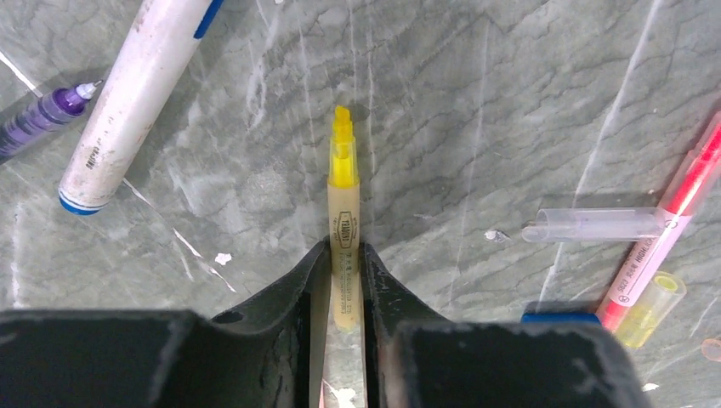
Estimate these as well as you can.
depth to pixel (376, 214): 13.9 cm
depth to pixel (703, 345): 18.2 cm
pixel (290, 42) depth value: 10.3 cm
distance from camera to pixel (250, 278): 16.4 cm
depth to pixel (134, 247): 15.5 cm
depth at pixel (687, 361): 19.1 cm
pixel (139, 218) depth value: 14.5 cm
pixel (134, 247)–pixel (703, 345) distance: 27.4 cm
